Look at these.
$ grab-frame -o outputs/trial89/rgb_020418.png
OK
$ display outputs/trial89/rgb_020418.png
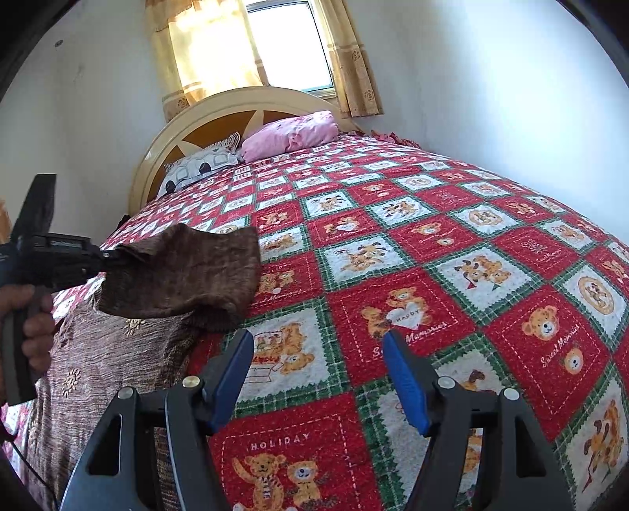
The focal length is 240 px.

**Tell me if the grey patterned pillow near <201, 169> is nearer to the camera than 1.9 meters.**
yes

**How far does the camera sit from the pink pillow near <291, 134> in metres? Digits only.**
1.128

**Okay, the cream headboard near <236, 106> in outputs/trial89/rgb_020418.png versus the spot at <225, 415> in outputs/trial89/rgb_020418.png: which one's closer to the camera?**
spot at <225, 415> in outputs/trial89/rgb_020418.png

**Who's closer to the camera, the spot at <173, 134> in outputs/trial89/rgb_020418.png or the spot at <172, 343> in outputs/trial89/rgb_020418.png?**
spot at <172, 343> in outputs/trial89/rgb_020418.png

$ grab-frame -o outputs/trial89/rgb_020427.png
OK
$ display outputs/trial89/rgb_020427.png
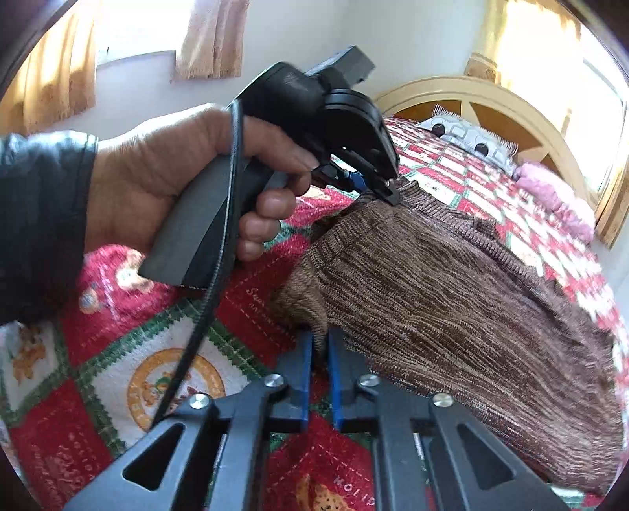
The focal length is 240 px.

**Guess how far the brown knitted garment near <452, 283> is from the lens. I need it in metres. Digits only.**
0.161

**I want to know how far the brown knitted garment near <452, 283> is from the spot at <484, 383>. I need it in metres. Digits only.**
0.079

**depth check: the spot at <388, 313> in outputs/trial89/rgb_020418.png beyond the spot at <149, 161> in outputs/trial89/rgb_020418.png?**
no

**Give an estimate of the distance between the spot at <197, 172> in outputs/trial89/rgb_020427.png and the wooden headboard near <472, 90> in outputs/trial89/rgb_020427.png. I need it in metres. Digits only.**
1.729

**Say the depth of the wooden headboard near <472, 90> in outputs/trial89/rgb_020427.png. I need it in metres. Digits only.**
0.959

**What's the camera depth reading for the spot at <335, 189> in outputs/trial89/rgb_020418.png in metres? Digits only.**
0.445

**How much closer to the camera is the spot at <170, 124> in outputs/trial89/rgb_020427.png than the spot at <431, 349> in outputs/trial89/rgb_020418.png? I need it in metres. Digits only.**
0.042

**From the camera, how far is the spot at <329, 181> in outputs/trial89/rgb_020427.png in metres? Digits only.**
0.219

